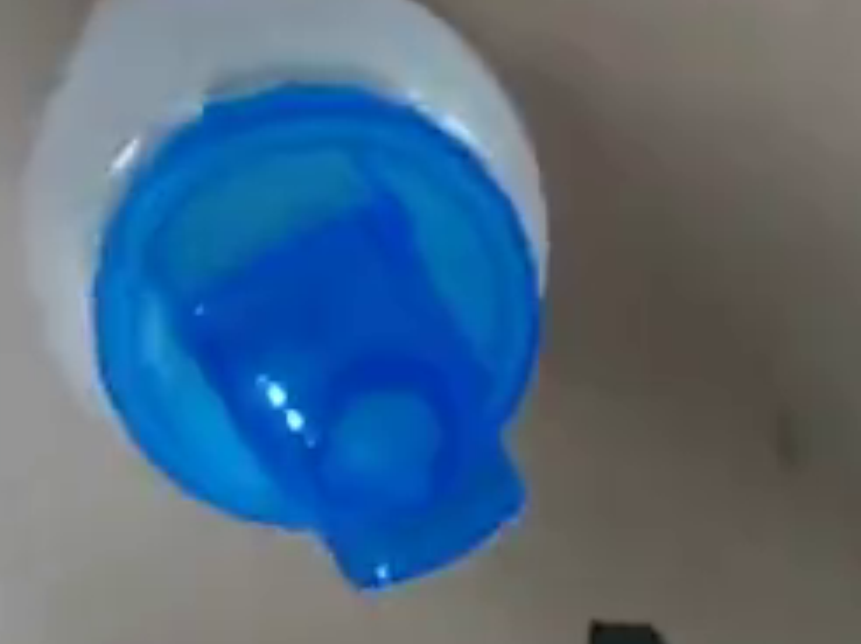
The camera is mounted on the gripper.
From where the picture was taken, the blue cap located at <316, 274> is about 0.176 m away.
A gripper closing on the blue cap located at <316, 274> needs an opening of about 0.060 m.
